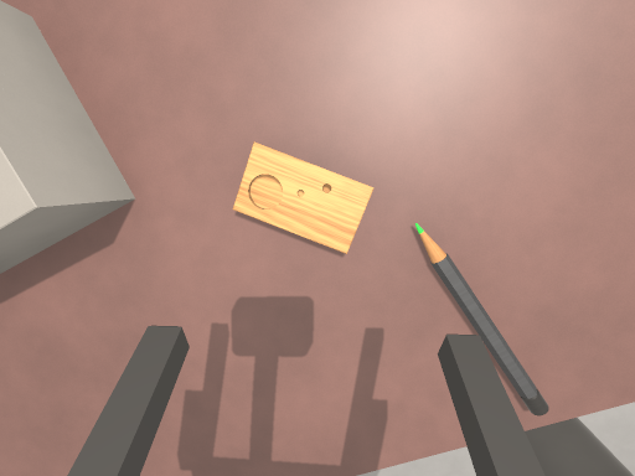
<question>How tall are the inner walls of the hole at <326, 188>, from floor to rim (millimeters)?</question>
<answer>approximately 5mm</answer>
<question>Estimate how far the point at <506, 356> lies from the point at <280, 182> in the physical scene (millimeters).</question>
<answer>approximately 165mm</answer>
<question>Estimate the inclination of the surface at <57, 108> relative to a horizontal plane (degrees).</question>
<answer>approximately 90 degrees</answer>
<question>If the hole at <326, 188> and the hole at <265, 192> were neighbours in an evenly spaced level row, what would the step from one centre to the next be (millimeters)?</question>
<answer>approximately 35mm</answer>
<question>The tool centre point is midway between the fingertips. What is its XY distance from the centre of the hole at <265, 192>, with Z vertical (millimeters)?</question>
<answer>approximately 58mm</answer>
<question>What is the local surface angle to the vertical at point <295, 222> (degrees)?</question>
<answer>approximately 90 degrees</answer>
